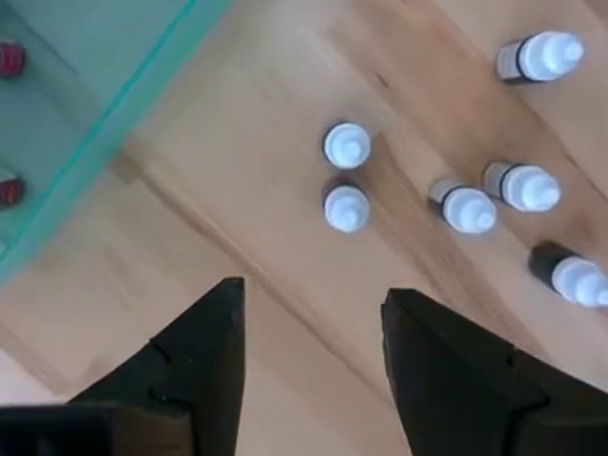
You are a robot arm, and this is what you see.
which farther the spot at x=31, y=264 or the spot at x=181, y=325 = spot at x=31, y=264
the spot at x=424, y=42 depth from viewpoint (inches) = 9
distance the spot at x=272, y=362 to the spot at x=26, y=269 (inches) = 5
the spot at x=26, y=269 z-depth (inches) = 10
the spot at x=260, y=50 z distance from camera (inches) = 9
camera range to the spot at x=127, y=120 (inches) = 9
